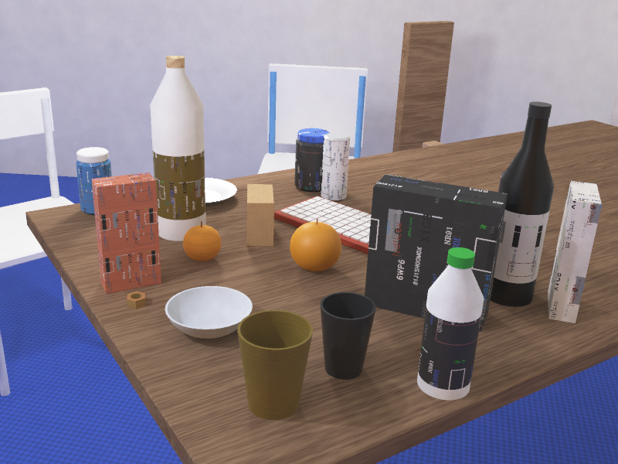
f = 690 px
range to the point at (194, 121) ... 114.7 centimeters
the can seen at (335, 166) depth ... 139.0 centimeters
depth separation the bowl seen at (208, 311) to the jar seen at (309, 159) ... 45.1 centimeters
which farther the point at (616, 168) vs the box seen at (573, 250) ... the point at (616, 168)
